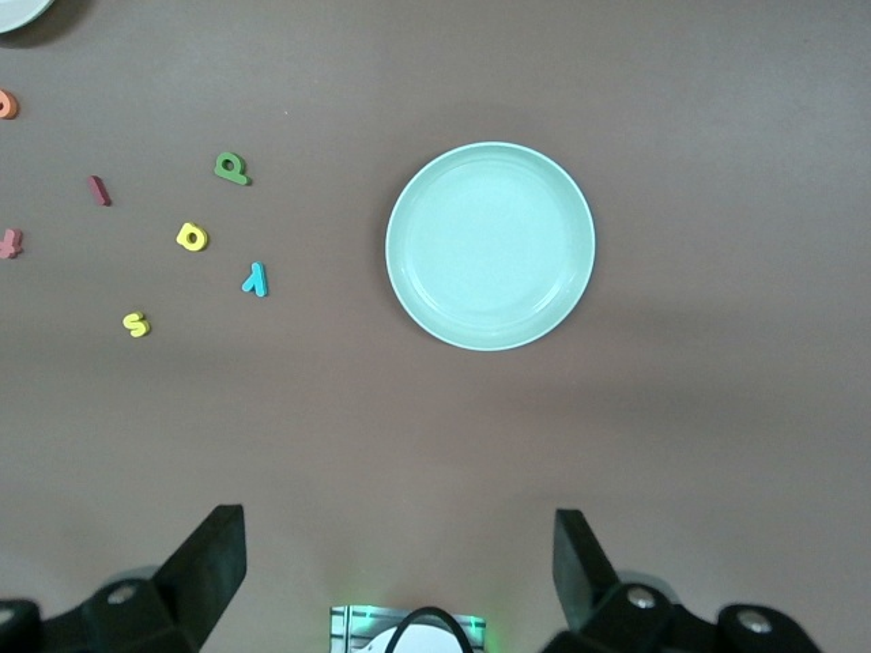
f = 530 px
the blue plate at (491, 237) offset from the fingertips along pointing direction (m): 0.368
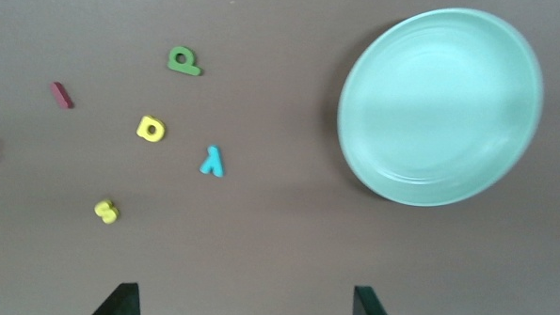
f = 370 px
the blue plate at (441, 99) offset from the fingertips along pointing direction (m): 0.224
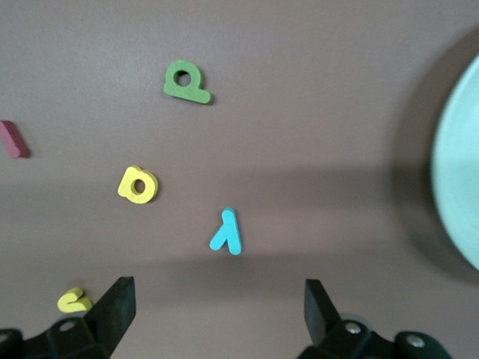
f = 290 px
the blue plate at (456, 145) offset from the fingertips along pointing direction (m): 0.034
